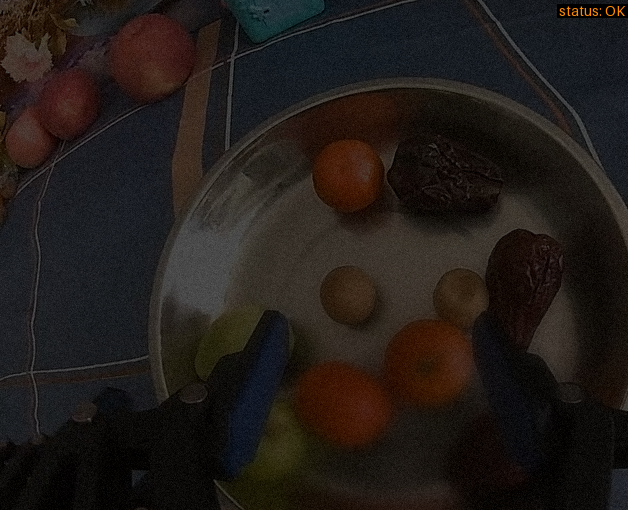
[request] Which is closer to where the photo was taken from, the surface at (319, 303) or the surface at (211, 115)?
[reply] the surface at (319, 303)
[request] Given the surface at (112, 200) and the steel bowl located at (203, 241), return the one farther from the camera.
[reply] the surface at (112, 200)
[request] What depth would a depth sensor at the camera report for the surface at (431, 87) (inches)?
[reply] about 6.9 inches
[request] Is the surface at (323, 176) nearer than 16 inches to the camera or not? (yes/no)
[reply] yes
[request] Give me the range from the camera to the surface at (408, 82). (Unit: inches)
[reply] about 7.1 inches
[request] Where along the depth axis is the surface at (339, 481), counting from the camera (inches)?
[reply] about 6.3 inches
